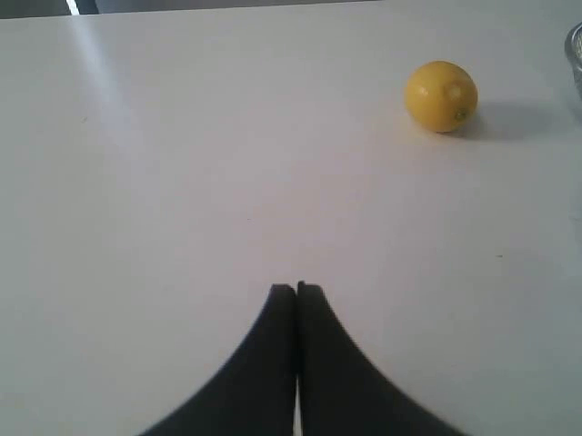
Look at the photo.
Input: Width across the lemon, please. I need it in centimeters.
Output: ~6.3 centimeters
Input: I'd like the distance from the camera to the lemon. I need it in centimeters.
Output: ~37.3 centimeters
